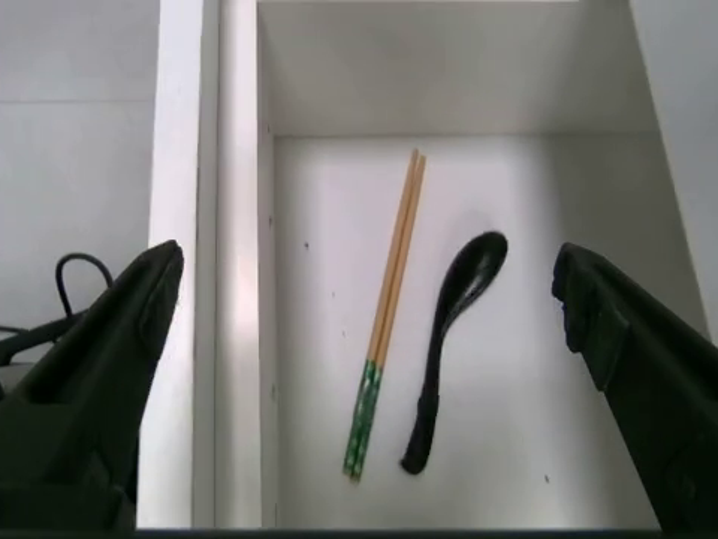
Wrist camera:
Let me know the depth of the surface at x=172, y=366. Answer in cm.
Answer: About 15 centimetres.
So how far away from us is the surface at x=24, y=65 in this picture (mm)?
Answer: 876 millimetres.
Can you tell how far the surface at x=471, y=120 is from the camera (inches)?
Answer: It's 13 inches away.
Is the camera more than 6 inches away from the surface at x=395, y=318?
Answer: yes
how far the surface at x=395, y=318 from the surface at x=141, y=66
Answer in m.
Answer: I'd say 0.78 metres.
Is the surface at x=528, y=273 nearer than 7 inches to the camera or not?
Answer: no
